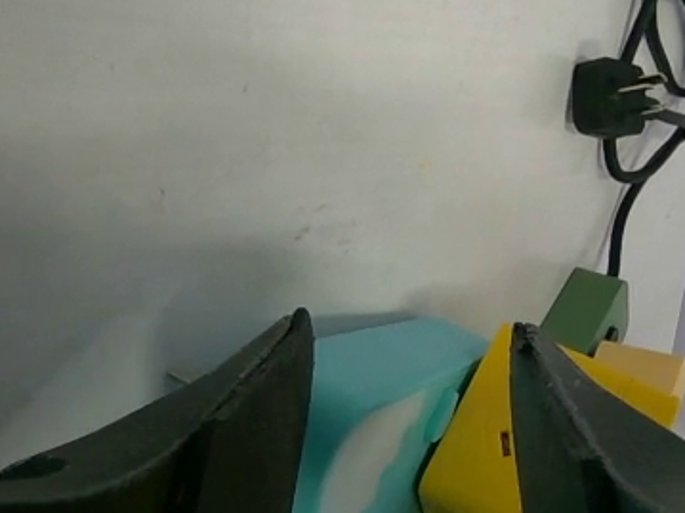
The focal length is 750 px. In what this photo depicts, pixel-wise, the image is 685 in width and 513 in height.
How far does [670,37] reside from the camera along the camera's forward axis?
1.483ft

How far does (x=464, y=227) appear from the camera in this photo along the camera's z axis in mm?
286

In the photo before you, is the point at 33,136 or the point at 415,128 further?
the point at 415,128

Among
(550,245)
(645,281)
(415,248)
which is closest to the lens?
(415,248)

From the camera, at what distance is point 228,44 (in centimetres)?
17.2

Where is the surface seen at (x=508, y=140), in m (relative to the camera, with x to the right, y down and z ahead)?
(0.068, -0.047, 0.298)

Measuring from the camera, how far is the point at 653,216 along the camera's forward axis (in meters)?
0.53

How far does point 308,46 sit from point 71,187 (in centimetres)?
7.3

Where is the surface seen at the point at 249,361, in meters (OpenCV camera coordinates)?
(-0.014, 0.016, 0.119)

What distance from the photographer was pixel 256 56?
0.590ft

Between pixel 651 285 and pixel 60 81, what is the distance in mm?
521

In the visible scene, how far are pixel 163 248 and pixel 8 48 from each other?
5.3cm

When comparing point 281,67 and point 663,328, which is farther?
point 663,328

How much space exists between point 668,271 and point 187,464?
1.994 feet

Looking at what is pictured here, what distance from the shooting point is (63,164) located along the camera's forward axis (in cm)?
14.8

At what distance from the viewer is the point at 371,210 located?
0.23 meters

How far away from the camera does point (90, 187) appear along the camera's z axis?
0.15 m

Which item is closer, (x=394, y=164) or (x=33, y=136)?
(x=33, y=136)

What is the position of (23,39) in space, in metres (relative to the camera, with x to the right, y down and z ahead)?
(-0.055, -0.038, 0.136)

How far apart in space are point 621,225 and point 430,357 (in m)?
0.27

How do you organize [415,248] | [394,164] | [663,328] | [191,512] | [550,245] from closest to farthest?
1. [191,512]
2. [394,164]
3. [415,248]
4. [550,245]
5. [663,328]

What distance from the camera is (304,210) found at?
8.13 inches

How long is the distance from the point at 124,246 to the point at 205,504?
88 millimetres
